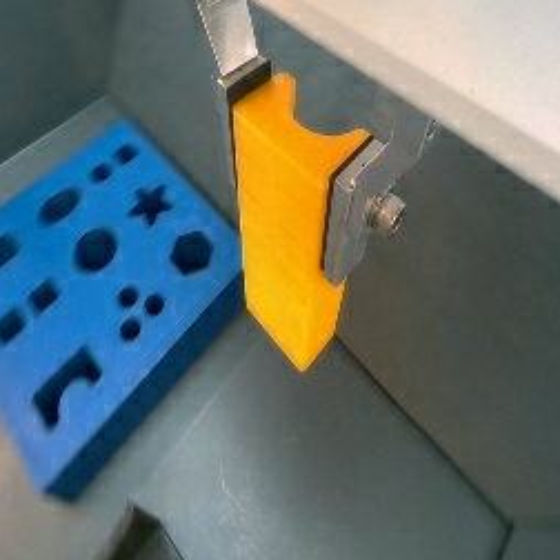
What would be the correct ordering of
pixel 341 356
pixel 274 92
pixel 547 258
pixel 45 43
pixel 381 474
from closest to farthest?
pixel 274 92
pixel 547 258
pixel 381 474
pixel 341 356
pixel 45 43

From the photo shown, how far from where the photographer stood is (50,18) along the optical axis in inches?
17.27

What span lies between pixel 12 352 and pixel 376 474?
0.333 metres

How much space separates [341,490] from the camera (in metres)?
0.309

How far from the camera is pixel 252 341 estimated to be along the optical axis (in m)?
0.365

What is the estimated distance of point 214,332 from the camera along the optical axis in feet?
1.175

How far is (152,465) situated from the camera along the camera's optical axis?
1.018ft

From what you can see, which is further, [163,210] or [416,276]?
[163,210]

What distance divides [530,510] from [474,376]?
0.090 meters

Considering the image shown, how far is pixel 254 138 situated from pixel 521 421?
0.960 feet

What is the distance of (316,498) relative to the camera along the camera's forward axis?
0.305 meters

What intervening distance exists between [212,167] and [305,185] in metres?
0.340

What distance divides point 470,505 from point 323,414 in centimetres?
14.1

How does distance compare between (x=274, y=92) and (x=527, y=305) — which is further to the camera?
(x=527, y=305)

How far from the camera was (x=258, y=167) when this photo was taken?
127 mm

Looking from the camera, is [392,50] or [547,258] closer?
[392,50]

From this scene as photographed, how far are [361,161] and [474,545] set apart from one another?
0.308 meters

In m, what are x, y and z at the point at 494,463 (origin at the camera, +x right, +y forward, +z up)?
(0.185, 0.298, -0.118)

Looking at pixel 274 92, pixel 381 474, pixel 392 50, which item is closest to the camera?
pixel 392 50

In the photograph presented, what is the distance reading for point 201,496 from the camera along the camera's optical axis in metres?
0.302

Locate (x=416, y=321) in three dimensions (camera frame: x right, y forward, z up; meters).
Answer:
(0.126, 0.321, -0.028)

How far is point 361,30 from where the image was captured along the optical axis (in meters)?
0.077

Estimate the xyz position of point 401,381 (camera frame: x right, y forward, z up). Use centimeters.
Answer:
(11.6, 33.2, -7.3)
